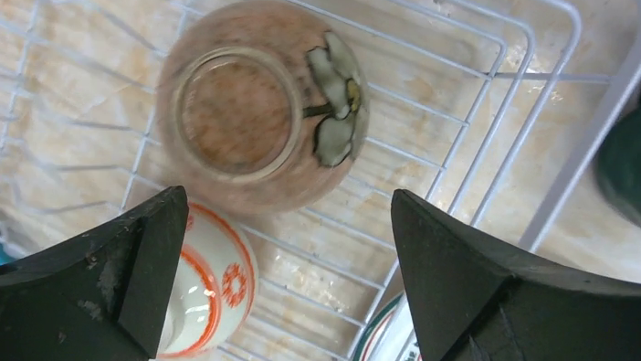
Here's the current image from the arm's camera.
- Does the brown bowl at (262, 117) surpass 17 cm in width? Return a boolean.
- false
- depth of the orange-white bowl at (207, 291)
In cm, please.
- 23.4 cm
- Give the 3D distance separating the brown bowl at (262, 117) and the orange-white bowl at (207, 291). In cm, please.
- 11.5 cm
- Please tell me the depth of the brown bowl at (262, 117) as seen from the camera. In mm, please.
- 190 mm
